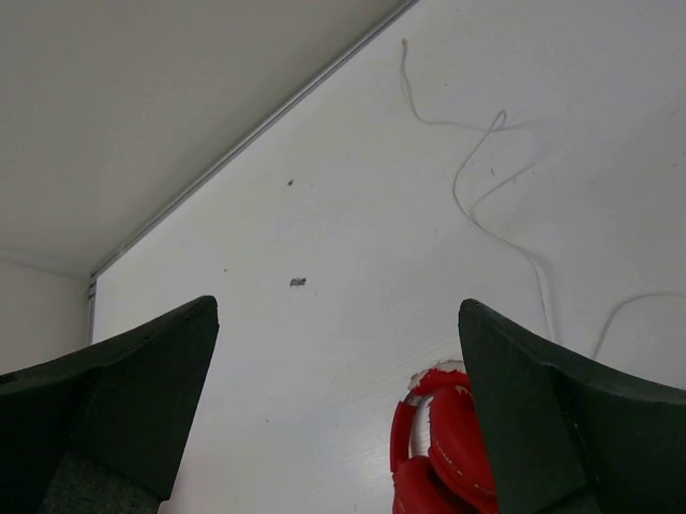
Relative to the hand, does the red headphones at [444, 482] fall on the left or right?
right
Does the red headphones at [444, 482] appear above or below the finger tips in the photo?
below
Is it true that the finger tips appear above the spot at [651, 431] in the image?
yes
